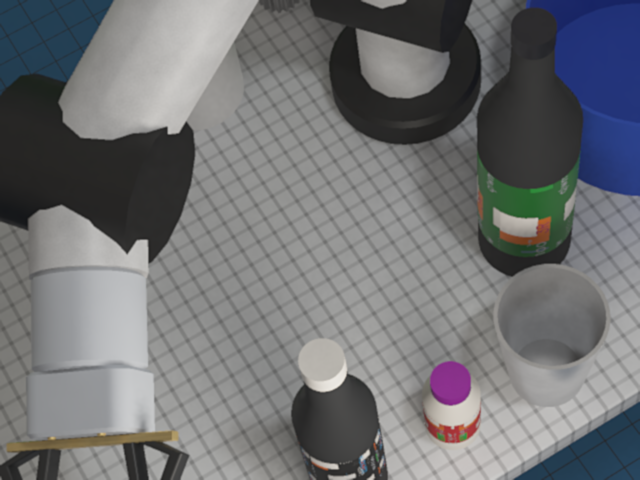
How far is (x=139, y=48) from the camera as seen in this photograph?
3.121 feet

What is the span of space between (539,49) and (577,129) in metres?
0.11

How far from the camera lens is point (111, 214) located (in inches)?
38.10

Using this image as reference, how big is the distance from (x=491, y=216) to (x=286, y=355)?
20.2cm

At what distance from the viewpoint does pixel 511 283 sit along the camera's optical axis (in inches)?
45.81

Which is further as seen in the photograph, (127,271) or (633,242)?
(633,242)

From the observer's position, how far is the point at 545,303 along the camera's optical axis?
1.21m

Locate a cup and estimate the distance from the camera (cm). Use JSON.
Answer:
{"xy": [550, 331], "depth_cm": 124.1}

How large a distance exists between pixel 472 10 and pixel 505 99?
0.33 m

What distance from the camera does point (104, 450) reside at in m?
1.25

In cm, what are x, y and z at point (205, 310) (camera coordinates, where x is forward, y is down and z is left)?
(129.5, 5.8, 9.4)

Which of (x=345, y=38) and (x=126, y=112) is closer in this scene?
(x=126, y=112)

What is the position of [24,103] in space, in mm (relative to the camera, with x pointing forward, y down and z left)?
(990, -85, 185)

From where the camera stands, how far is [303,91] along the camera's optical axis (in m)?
1.38

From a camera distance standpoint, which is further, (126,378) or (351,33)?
(351,33)

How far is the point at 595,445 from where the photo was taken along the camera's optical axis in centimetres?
210.2

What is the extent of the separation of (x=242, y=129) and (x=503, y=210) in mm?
284

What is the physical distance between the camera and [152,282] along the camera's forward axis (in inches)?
51.63
